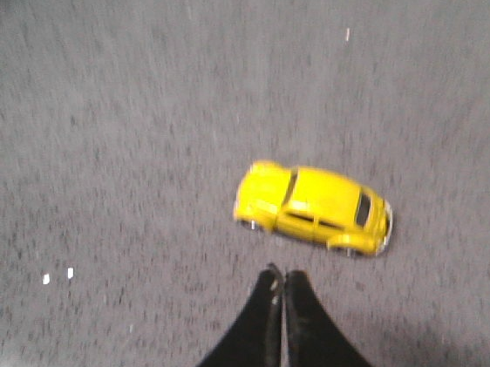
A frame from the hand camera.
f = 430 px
What would you say the width of the yellow beetle at pixel (312, 204) is? I need it in cm. -> 4.9 cm
what depth is the yellow beetle at pixel (312, 204) at
I need it in cm. -> 27.3 cm
Okay, and how long is the yellow beetle at pixel (312, 204)? I need it in cm. -> 11.0 cm
